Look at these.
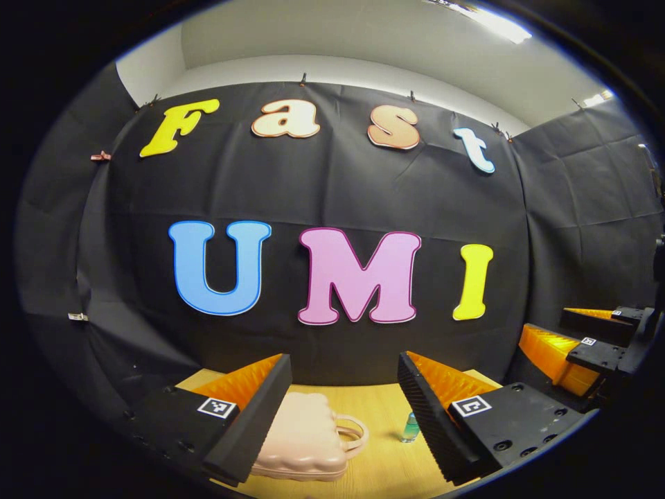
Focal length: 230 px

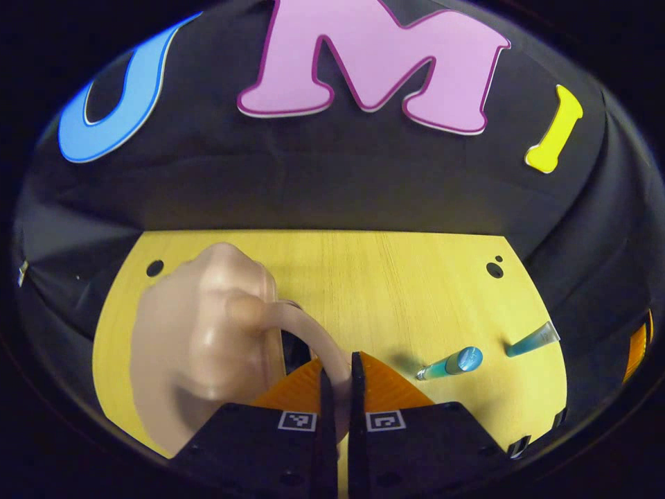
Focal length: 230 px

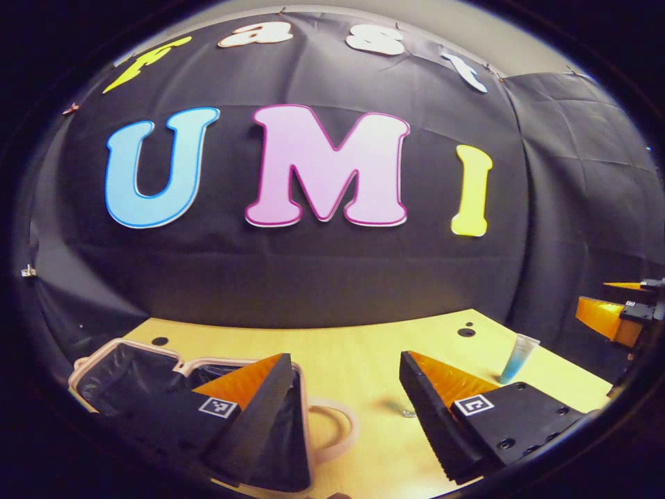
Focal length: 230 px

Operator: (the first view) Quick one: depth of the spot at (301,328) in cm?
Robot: Approx. 61 cm
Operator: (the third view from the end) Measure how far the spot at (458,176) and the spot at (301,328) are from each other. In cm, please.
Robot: Approx. 82 cm
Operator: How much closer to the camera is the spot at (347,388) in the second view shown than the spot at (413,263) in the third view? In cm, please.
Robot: 45 cm
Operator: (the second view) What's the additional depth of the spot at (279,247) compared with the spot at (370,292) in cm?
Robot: Approx. 6 cm
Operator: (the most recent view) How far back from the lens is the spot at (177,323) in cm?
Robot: Approx. 51 cm
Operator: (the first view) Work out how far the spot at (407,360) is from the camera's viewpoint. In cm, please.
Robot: Approx. 12 cm
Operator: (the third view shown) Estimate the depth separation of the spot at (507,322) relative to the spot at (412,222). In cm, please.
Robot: Approx. 15 cm
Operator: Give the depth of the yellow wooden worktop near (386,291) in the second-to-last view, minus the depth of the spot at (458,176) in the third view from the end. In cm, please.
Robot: -28 cm
